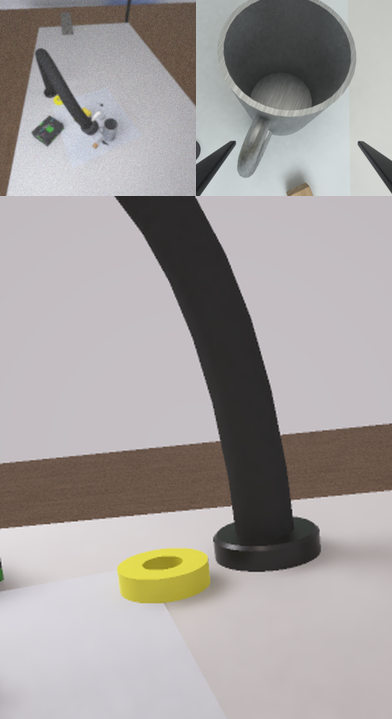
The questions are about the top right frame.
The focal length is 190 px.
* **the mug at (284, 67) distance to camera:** 7.9 in.
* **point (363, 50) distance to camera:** 9.3 in.
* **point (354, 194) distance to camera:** 7.5 in.
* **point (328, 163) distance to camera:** 7.7 in.
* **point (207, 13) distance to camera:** 9.0 in.
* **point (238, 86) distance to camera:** 5.3 in.
